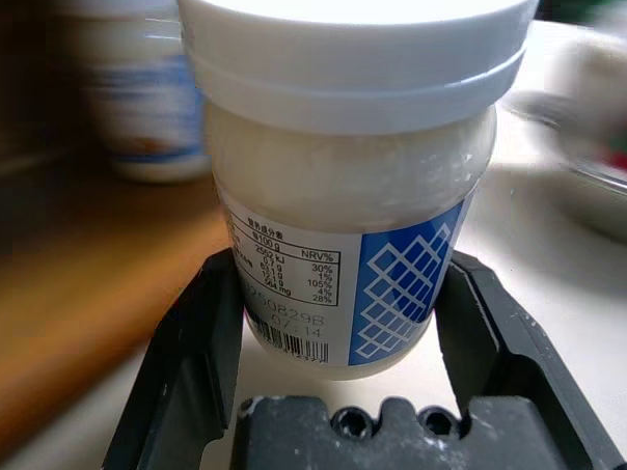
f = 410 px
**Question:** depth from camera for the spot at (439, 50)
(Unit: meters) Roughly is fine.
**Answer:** 0.05 meters

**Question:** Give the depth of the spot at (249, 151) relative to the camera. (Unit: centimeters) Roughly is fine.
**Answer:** 6 centimeters

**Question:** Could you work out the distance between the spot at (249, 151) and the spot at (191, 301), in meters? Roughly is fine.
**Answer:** 0.04 meters

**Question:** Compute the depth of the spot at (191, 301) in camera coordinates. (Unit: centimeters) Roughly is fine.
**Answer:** 8 centimeters

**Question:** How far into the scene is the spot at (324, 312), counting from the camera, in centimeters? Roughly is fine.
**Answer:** 8 centimeters

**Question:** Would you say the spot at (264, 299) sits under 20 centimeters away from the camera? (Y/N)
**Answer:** Y

